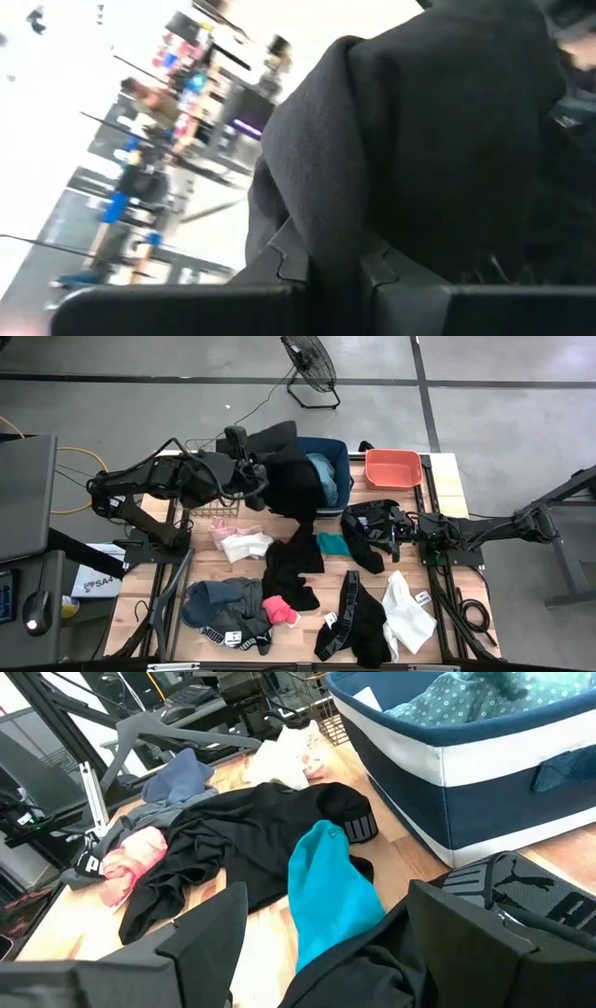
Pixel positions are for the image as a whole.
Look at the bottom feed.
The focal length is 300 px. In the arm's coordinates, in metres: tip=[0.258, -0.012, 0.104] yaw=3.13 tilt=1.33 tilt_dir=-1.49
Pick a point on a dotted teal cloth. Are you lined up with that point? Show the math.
Dotted teal cloth: at (465, 701)
Going straight down, the gripper lands at: (374, 990)
Gap right in the picture ≈ 0.126 m
Gap up in the picture ≈ 0.191 m
Picture right, in the arm's axes = (cos(yaw), sin(yaw)) = (cos(3.13), sin(3.13)) = (-1.000, 0.012)
Picture up, in the arm's axes = (-sin(yaw), cos(yaw)) = (-0.012, -1.000)
Move = gap right × picture right + gap up × picture up = 0.126 × (-1.000, 0.012) + 0.191 × (-0.012, -1.000) = (-0.128, -0.189) m
Target = tip + move = (0.258, -0.012) + (-0.128, -0.189) = (0.130, -0.201) m
Length of the move = √((-0.128)² + (-0.189)²) = 0.228 m
Lined up (within 0.02 m)? 0.228 ≥ 0.02, so no
